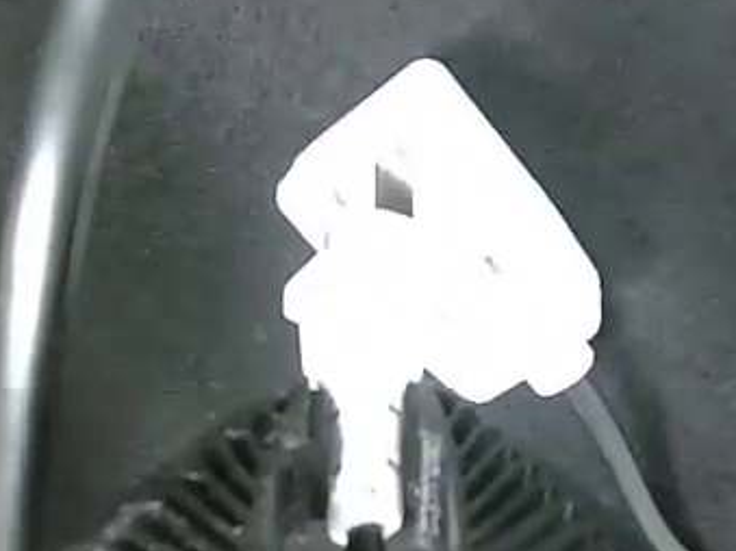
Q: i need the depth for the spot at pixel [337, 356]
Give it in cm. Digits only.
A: 13.2
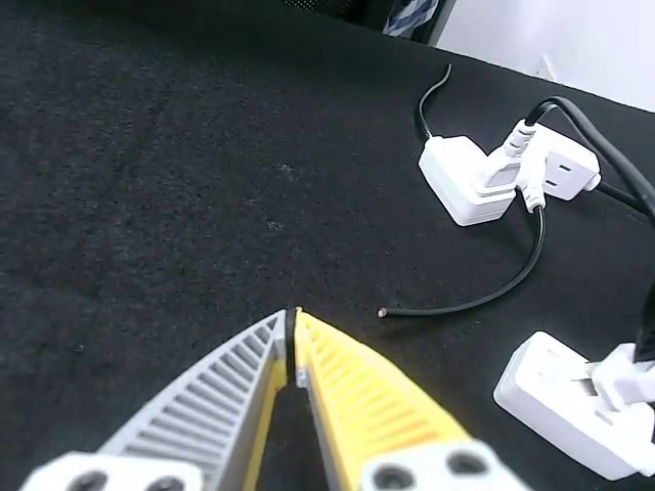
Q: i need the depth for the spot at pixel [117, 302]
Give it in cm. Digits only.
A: 16.6
